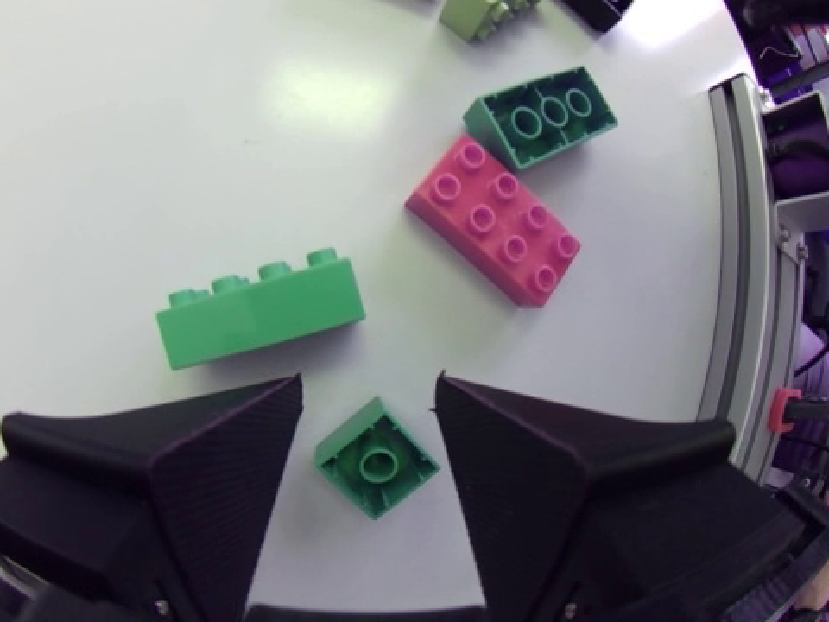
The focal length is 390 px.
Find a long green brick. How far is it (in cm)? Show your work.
Position in the image: (259, 311)
Endpoints: (250, 279), (269, 346)
Span in the image = sqrt((269 - 250)^2 + (346 - 279)^2) = 70 px
True span ≈ 2.0 cm
Depth = focal length * true span / span in the image = 390 * 2.0 / 70 = 11.1 cm
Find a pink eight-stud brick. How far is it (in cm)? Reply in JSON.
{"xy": [496, 220], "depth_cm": 13.2}
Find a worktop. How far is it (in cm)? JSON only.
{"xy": [688, 346], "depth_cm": 16.2}
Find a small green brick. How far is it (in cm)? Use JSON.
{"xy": [375, 458], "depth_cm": 13.0}
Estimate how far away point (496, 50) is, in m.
0.155
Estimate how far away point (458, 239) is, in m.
0.138
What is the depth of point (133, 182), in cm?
13.8
